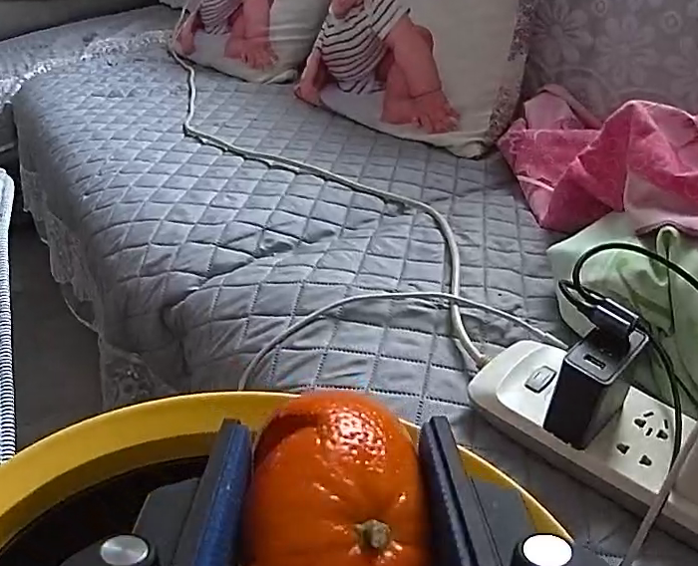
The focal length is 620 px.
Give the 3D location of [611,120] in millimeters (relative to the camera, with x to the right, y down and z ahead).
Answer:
(249, -153, 528)

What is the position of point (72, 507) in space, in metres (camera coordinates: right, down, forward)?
(-0.118, 0.096, 0.230)

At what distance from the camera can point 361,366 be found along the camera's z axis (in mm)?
427

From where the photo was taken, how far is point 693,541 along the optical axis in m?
0.284

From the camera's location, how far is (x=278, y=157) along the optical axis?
72.3 cm

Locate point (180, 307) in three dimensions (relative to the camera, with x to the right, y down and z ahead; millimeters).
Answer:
(-147, 22, 524)

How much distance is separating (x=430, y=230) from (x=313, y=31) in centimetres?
60.4

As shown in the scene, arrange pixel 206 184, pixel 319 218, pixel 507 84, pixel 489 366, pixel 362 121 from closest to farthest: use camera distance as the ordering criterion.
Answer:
pixel 489 366, pixel 319 218, pixel 206 184, pixel 507 84, pixel 362 121

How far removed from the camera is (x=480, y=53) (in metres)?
0.756

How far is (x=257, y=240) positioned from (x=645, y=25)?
0.564m

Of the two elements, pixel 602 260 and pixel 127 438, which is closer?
pixel 127 438

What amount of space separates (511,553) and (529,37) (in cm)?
86.3

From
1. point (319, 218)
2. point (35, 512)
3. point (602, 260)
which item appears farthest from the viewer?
point (319, 218)

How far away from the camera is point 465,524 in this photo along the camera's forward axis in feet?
0.283

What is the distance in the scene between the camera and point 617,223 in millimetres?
494

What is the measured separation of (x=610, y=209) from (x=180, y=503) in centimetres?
53.1

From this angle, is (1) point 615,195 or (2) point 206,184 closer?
(1) point 615,195

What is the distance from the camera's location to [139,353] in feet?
1.855

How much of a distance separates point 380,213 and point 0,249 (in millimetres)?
380

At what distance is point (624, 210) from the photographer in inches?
20.40

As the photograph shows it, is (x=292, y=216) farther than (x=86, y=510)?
Yes

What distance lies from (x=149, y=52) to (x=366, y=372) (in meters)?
1.128

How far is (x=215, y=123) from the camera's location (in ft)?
2.803
